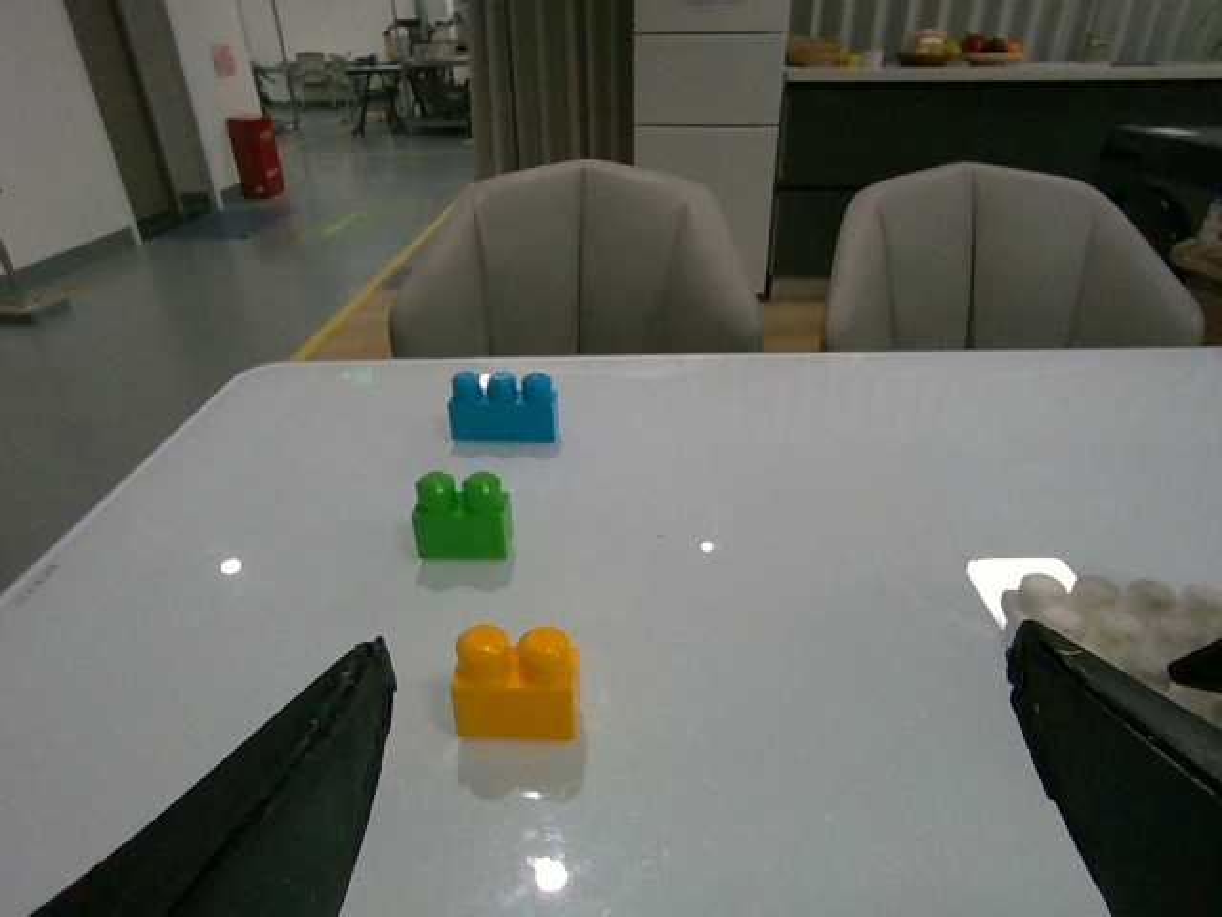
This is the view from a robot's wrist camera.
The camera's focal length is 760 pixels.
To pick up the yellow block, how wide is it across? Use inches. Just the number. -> 2.5
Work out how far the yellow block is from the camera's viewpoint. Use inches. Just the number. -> 15.2
